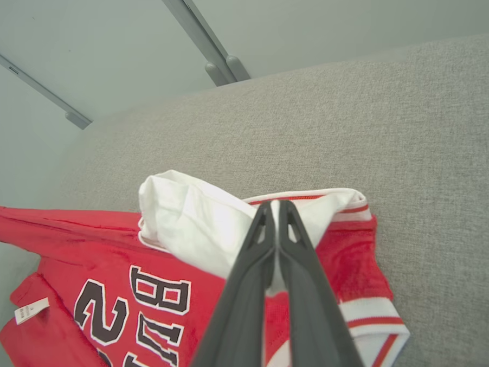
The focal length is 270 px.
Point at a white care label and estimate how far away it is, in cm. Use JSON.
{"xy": [30, 310], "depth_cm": 26.9}
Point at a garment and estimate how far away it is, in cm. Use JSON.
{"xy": [118, 329], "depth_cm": 22.0}
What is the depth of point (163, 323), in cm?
19.9
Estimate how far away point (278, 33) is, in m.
0.572
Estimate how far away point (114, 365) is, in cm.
20.5
